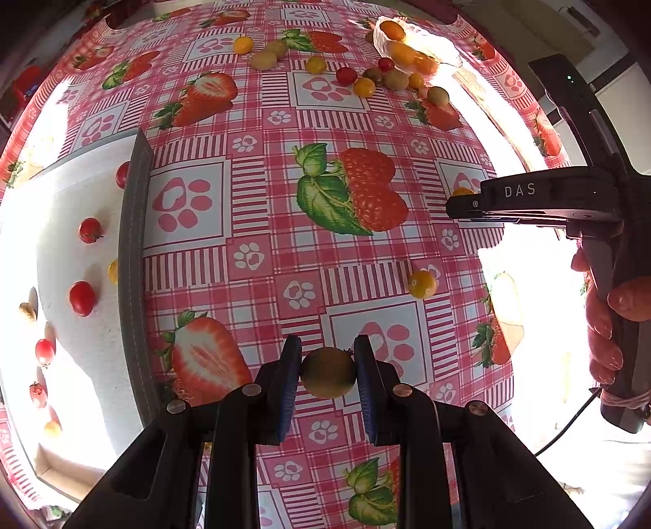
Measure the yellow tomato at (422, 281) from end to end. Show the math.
Real span ≈ 2.0 cm
Edges: (422, 269), (422, 298)
Span in the image = 298 − 269 = 29 px
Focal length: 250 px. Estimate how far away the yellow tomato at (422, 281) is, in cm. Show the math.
Distance from the camera = focal length × real span / span in the image = 250 × 2.0 / 29 = 17.2 cm
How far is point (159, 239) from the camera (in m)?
0.143
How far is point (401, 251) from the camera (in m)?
0.177
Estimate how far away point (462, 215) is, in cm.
16.9
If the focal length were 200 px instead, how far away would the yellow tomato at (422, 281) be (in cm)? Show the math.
Distance from the camera = focal length × real span / span in the image = 200 × 2.0 / 29 = 13.8 cm
